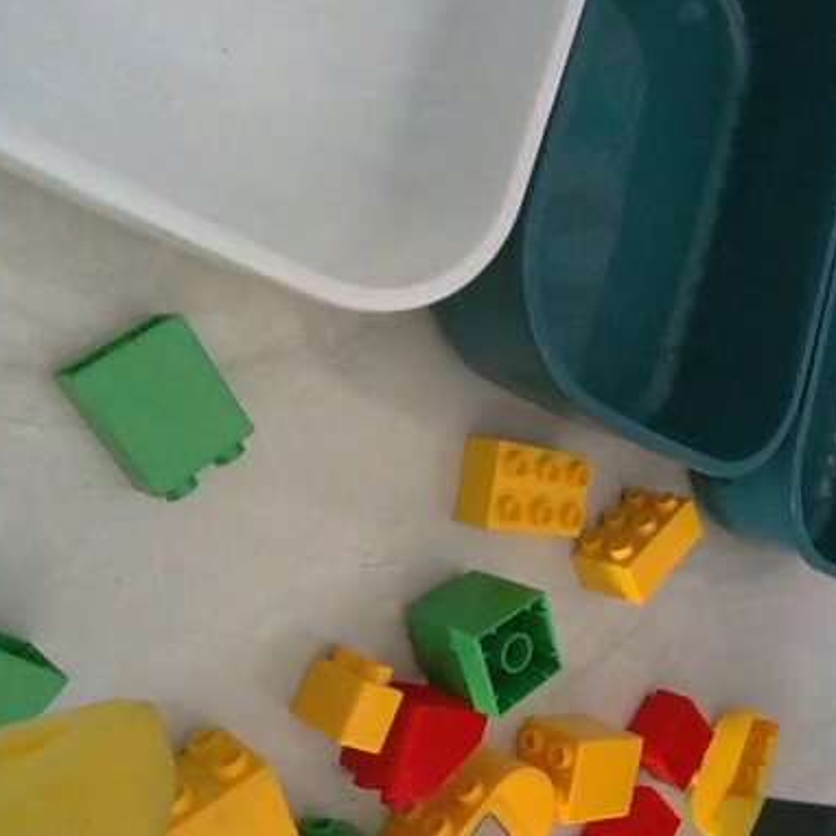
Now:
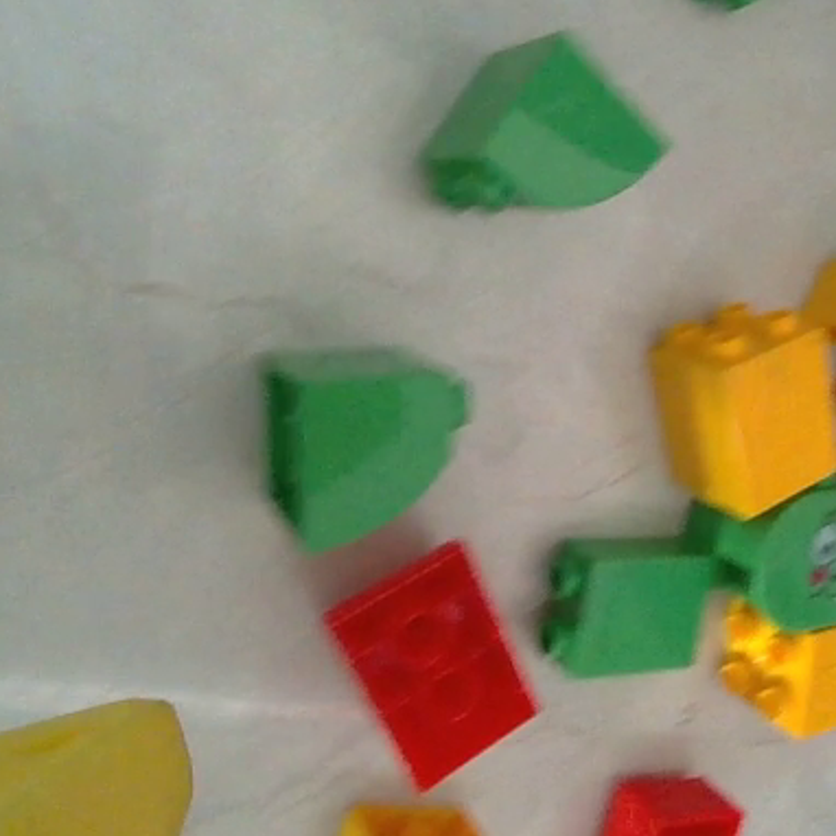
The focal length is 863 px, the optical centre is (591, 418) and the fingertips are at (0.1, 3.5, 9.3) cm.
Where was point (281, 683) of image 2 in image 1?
out of view
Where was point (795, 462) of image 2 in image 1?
out of view
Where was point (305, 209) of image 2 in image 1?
out of view
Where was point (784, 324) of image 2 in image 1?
[234, 768]
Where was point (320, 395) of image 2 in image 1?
out of view
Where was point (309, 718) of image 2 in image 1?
out of view
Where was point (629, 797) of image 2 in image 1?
out of view
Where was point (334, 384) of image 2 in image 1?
out of view
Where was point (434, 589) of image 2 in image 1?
out of view
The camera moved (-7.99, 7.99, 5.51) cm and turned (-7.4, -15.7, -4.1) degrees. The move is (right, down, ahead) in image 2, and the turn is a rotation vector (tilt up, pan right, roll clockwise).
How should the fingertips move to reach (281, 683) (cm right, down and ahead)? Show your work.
In image 1: out of view, so can't triangulate
Estimated depth ≈ 18.6 cm
Right of the camera = (x - centre x) × depth / focal length = (281 - 591) × 18.6 / 863 = -6.7 cm
Down from the camera = (y - centre y) × depth / focal length = (683 - 418) × 18.6 / 863 = 5.7 cm
Offset = (right, down, depth) - fingertips = (-6.7, 5.7, 18.6) - (0.1, 3.5, 9.3) = (-6.8, 2.2, 9.3) cm
Is that point where the fingertips would close? no
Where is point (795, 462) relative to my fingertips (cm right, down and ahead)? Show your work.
In image 1: out of view, so can't triangulate
Estimated depth ≈ 20.8 cm
Right of the camera = (x - centre x) × depth / focal length = (795 - 591) × 20.8 / 863 = 4.9 cm
Down from the camera = (y - centre y) × depth / focal length = (462 - 418) × 20.8 / 863 = 1.1 cm
Offset = (right, down, depth) - fingertips = (4.9, 1.1, 20.8) - (0.1, 3.5, 9.3) = (4.8, -2.4, 11.5) cm
Is that point where the fingertips would close? no
